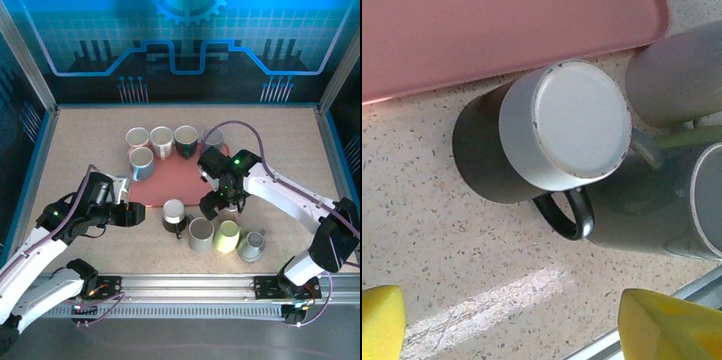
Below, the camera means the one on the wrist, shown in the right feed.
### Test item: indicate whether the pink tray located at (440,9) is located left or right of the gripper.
left

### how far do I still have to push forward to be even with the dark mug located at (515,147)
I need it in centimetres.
12.1 cm

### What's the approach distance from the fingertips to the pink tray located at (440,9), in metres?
0.233 m

